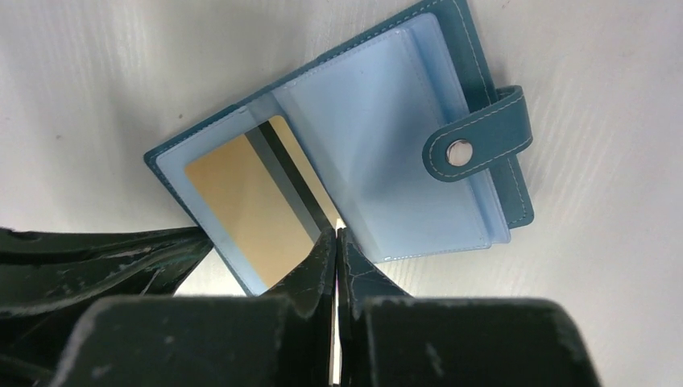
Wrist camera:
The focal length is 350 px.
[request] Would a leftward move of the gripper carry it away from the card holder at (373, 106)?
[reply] yes
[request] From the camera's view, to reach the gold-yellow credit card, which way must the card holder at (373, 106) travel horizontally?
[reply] left
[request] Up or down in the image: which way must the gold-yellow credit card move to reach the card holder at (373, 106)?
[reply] up
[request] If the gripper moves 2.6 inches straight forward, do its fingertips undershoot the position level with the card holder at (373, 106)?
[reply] no
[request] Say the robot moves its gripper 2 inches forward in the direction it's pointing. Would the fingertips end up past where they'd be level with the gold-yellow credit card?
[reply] yes
